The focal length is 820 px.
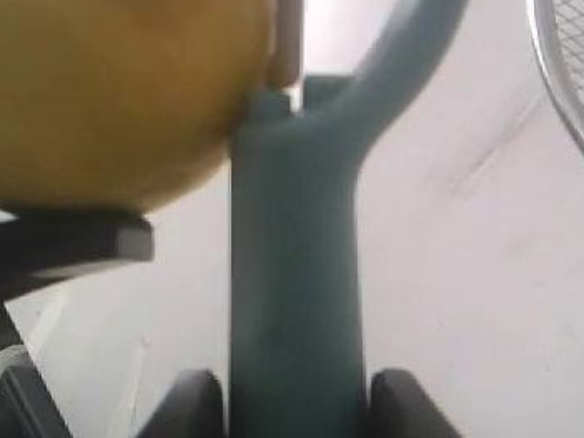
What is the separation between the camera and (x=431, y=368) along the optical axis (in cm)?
30.4

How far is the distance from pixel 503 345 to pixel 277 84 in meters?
0.20

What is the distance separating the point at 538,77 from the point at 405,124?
60 millimetres

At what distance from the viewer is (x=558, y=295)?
0.909 feet

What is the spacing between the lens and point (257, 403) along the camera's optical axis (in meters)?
0.10

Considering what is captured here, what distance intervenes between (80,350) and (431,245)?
24.3 centimetres

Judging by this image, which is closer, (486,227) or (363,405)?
(363,405)

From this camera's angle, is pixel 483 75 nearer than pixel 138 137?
No

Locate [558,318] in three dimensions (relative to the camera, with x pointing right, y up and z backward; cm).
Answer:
(8.8, -3.3, -27.5)

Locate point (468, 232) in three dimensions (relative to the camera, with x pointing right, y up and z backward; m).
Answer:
(0.066, -0.005, -0.309)

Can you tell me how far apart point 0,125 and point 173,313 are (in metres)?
0.33

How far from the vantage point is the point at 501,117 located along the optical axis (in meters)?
0.31

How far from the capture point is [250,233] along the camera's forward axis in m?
0.11

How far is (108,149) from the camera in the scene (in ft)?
0.34

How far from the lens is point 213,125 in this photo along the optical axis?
0.361 ft

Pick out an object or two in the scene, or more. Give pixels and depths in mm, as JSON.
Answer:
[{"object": "lemon", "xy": [70, 27], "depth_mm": 97}]

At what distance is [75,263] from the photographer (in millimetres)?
117

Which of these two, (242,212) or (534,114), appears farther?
(534,114)
